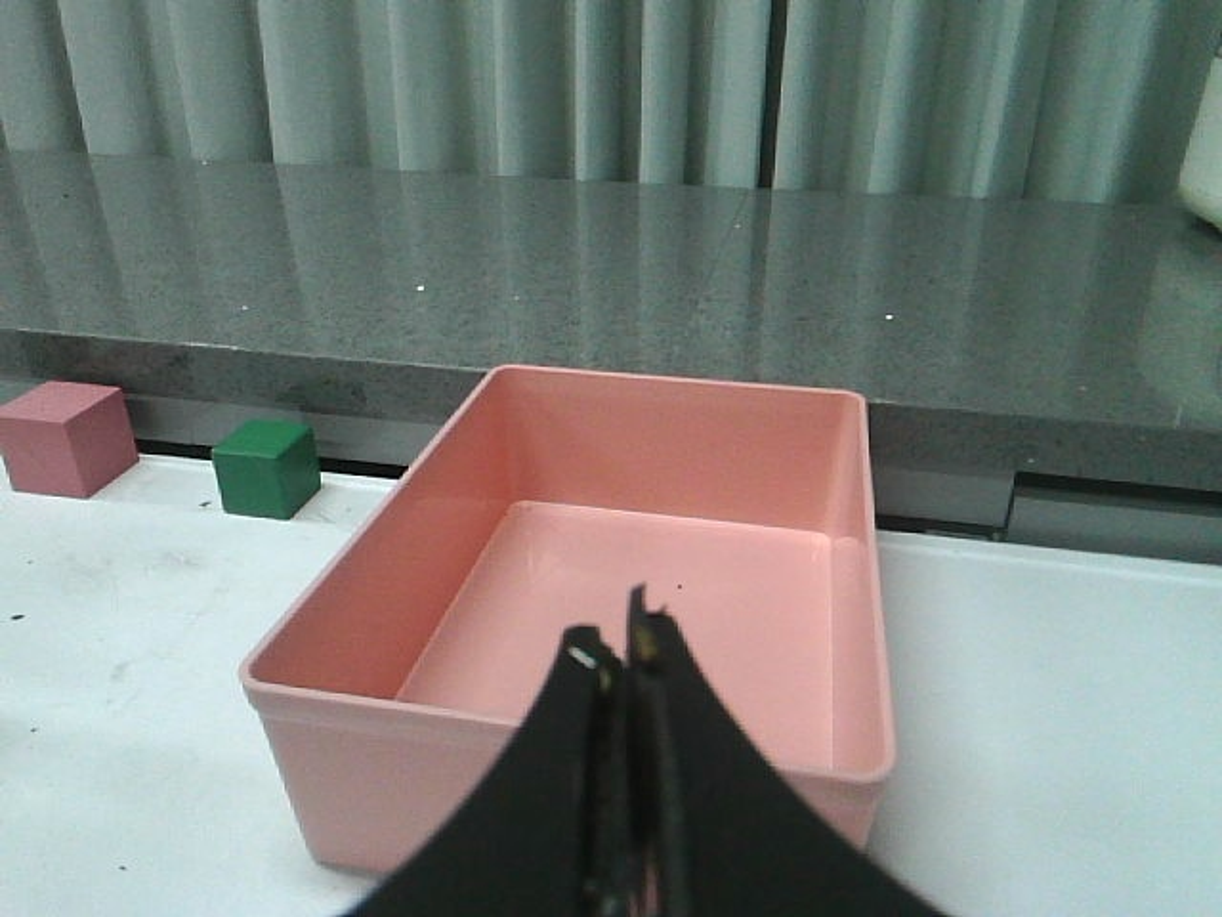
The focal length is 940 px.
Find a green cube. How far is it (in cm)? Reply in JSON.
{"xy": [264, 463], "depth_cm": 62.2}
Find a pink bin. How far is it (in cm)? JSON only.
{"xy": [569, 488], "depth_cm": 63.8}
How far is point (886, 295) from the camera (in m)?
0.78
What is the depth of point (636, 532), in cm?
61.8
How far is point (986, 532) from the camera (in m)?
0.62
